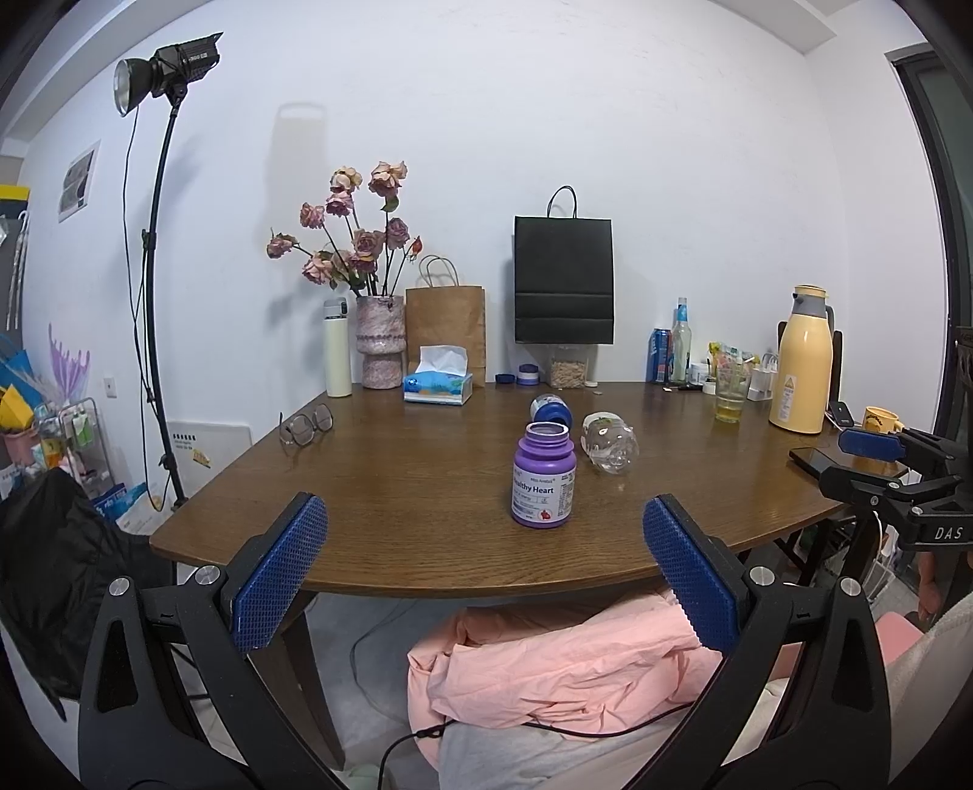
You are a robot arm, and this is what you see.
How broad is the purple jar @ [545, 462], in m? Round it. 0.06 meters
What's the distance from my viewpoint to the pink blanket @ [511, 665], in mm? 264 millimeters
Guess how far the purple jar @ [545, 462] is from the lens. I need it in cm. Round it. 35 centimeters
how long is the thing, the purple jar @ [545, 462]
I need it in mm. 106 millimeters
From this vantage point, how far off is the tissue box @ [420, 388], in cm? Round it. 80 centimeters
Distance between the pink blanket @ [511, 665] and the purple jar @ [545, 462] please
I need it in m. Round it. 0.20 meters
